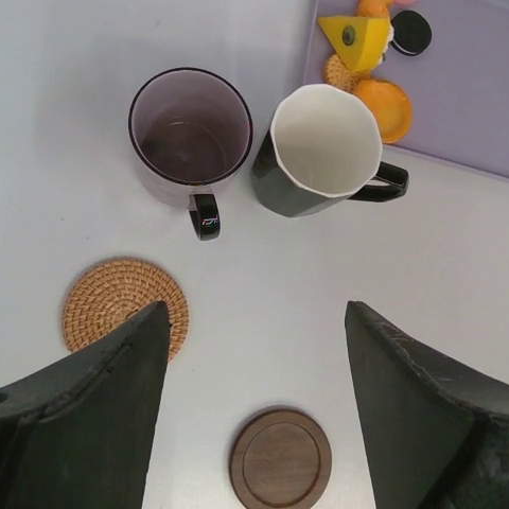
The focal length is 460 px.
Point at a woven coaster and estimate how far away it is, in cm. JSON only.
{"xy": [126, 283], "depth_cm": 37.9}
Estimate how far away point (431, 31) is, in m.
0.475
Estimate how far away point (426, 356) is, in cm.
9.6
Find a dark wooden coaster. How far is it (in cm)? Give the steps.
Location: (280, 466)
Edges: (230, 459), (331, 459)
Size in the image = 331 - 230 = 101 px
Real size ≈ 8.9 cm
Depth = focal length × real size / size in the image = 460 × 8.9 / 101 = 40.5 cm
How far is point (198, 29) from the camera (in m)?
0.430
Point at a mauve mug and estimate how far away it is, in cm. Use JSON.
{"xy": [189, 113], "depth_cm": 39.0}
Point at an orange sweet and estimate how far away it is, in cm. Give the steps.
Location: (383, 95)
Edges: (370, 78), (405, 135)
Size in the image = √((405 - 370)² + (135 - 78)²) = 67 px
Real size ≈ 6.3 cm
Depth = focal length × real size / size in the image = 460 × 6.3 / 67 = 43.3 cm
